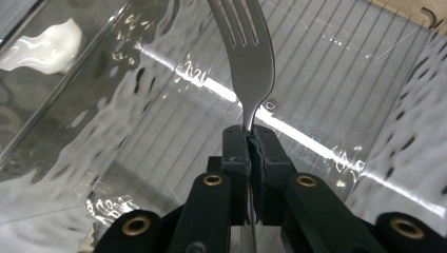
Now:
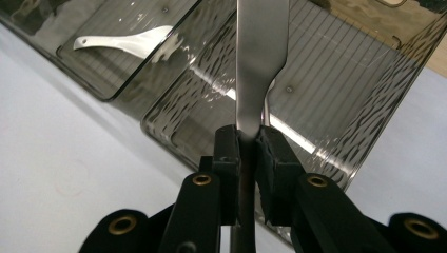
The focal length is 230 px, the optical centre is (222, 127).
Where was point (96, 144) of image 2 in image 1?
out of view
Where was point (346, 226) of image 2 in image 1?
on the gripper
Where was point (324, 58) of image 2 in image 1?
[320, 52]
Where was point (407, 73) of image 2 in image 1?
out of view
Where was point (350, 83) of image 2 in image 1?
[365, 88]
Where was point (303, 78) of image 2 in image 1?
[291, 86]
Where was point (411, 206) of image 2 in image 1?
out of view
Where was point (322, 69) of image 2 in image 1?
[318, 69]
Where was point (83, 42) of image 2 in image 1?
out of view
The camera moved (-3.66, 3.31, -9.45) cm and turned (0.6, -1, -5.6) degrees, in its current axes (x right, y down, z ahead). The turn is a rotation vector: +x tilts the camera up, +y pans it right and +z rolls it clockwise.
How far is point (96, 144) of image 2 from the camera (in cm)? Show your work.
Same point in image 1: out of view, so can't triangulate
Depth by eye ~ 25.3 cm
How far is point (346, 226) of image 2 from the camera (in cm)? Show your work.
Same point in image 1: it moves with the camera, so can't triangulate
Depth by eye ~ 5.4 cm
